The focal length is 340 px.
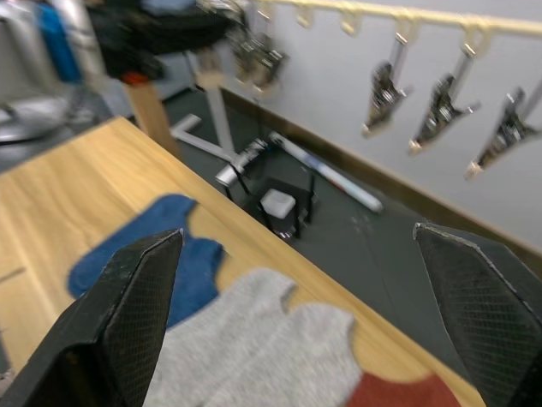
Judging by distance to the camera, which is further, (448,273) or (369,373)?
(369,373)

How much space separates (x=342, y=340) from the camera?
312mm

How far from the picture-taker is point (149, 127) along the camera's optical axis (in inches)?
23.46

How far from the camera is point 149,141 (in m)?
0.581

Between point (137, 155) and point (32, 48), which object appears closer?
point (32, 48)

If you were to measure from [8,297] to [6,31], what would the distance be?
314 mm

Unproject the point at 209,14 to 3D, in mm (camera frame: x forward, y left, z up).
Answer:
(257, 48, 146)

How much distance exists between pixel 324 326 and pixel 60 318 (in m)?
0.290

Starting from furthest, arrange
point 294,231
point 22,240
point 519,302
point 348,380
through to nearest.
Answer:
point 294,231 → point 22,240 → point 348,380 → point 519,302

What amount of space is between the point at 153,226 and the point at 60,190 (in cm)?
20.1

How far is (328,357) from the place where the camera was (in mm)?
305

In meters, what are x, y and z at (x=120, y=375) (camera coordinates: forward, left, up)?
(0.064, 0.029, -0.033)

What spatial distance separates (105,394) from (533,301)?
0.081 m

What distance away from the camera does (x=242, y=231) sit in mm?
421

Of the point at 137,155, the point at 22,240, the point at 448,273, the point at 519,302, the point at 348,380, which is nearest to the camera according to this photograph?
the point at 519,302

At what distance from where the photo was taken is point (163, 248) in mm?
88

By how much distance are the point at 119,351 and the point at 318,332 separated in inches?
11.12

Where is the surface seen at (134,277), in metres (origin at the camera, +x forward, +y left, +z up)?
(0.071, 0.029, -0.015)

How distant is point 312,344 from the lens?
0.313 m

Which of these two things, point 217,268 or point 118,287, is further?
point 217,268

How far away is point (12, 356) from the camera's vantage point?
33.9 centimetres

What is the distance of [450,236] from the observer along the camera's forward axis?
85 millimetres

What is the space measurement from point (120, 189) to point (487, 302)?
51.0 cm
